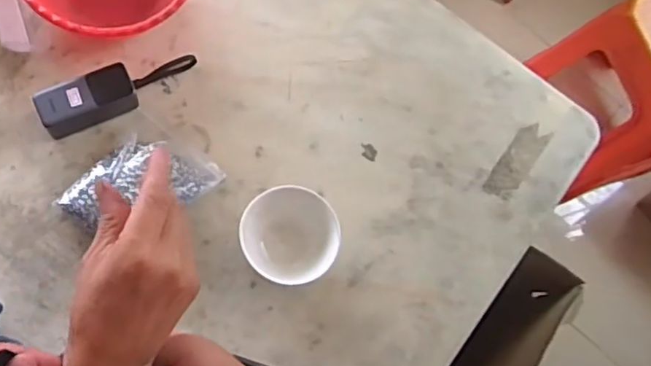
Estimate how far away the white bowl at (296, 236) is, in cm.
80.2
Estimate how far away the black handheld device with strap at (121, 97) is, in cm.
82.6
